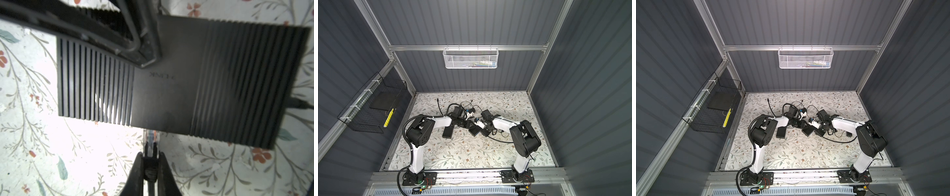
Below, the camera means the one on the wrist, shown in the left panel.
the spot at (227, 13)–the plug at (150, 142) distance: 104 millimeters.
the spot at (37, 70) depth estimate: 102 millimeters.
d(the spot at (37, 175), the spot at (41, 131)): 52 millimeters.
